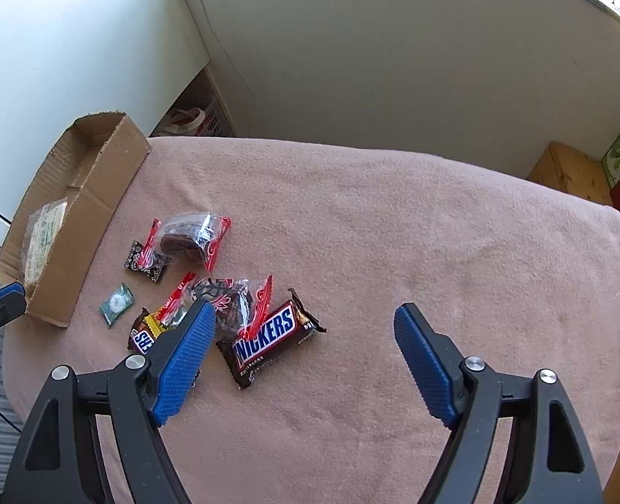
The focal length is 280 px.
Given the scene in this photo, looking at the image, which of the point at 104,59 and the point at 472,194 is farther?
the point at 104,59

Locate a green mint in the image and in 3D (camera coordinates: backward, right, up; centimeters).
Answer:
(117, 304), at (-22.0, -18.1, -5.3)

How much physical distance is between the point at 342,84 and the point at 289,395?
64.9 centimetres

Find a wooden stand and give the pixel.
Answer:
(572, 175)

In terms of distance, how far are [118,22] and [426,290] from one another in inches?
25.71

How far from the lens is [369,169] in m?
0.240

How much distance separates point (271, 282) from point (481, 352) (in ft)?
0.529

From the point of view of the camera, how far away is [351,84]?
0.581m

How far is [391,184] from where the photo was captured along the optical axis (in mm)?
230

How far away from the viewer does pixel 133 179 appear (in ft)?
0.937

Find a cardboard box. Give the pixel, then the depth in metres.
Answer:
(84, 225), 0.227 metres

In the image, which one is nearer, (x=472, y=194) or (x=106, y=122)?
(x=472, y=194)

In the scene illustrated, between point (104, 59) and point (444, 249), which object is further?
point (104, 59)

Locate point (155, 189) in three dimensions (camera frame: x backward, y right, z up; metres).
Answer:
(-0.269, -0.168, 0.066)

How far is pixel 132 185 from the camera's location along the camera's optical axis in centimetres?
28.1

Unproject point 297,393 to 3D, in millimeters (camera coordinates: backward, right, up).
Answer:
(-181, -8, -99)

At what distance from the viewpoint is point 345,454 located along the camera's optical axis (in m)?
0.157

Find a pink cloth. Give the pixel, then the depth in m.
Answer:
(393,239), 0.212 m

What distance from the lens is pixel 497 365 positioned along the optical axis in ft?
0.530

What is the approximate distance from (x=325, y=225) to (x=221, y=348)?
126 mm

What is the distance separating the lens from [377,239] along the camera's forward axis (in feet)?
0.706
